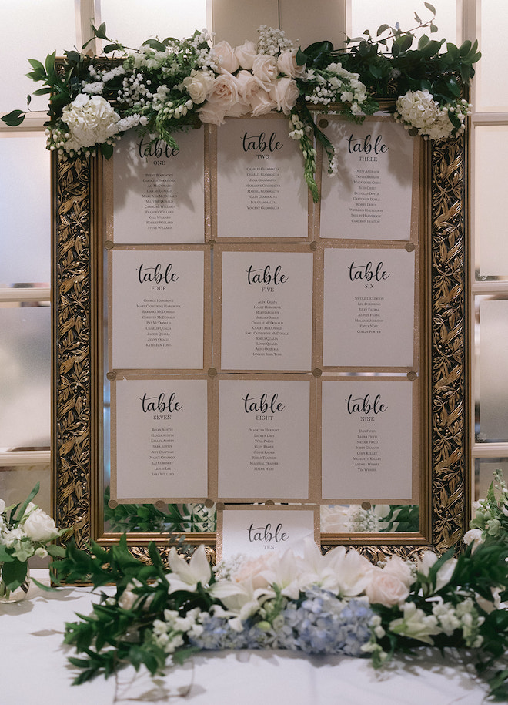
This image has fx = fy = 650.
- Quick one: the white lily flower at (349,571) or the card with guest name list at (159,439), which is farther out from the camera?
= card with guest name list
- Please compute the straight-line distance between the small white flower cluster at (430,115) and the white lily flower at (349,571). Measure in feet. A rough figure will do. Digits only.
= 3
